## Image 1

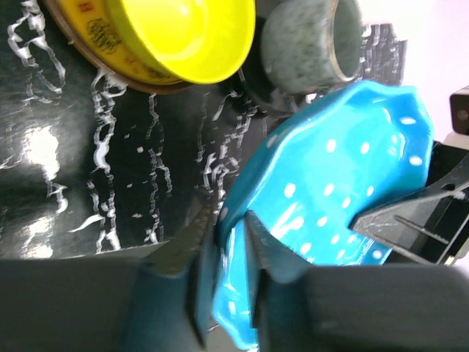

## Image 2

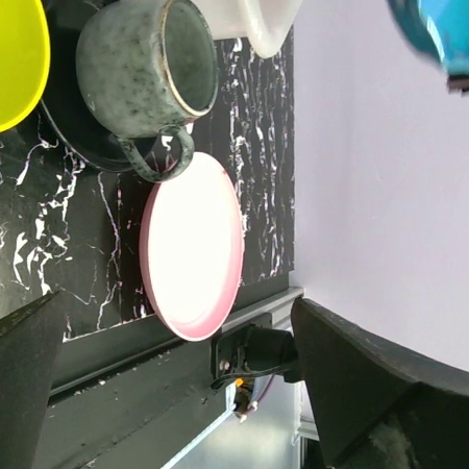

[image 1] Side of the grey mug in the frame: right.
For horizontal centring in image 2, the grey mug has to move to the right.
